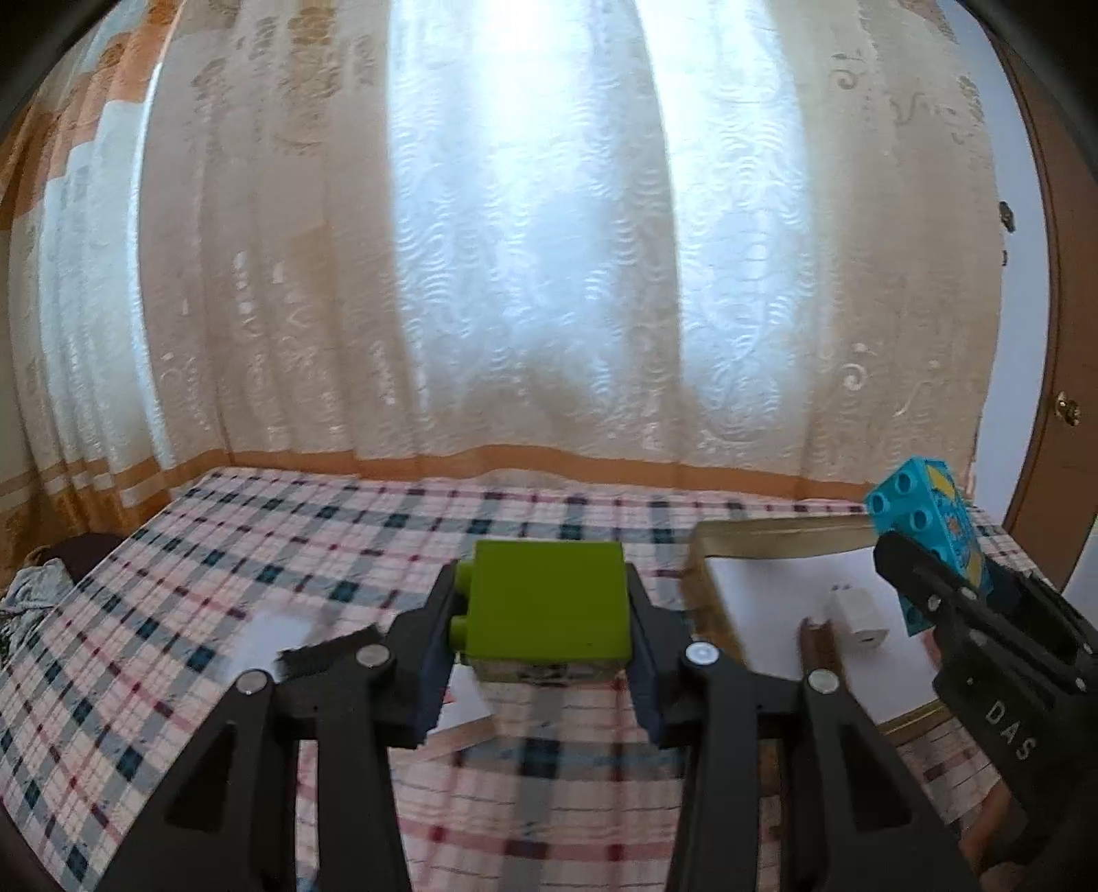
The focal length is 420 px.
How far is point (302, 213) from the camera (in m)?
0.327
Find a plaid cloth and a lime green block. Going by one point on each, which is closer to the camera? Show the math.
Plaid cloth: pixel (569, 800), depth: about 16.1 cm
Lime green block: pixel (543, 602), depth: about 9.4 cm
Comparison: 9.4 < 16.1
Closer: lime green block
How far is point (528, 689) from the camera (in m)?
0.228
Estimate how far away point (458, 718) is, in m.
0.182
